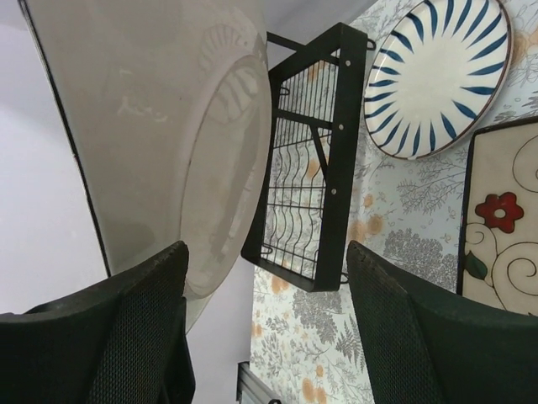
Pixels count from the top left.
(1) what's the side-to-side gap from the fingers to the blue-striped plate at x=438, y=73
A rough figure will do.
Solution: For the blue-striped plate at x=438, y=73: 205 mm right.
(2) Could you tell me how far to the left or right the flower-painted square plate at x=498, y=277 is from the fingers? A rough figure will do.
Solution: I'd say 219 mm right.
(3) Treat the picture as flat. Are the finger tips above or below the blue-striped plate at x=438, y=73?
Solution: The finger tips appear below the blue-striped plate at x=438, y=73 in the picture.
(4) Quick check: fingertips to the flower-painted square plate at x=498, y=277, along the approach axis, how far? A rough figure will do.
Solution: Around 68 mm to go.
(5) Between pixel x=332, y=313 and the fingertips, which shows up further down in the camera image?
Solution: In the camera image, pixel x=332, y=313 appears further down.
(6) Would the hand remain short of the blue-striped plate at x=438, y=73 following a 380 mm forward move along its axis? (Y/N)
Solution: N.
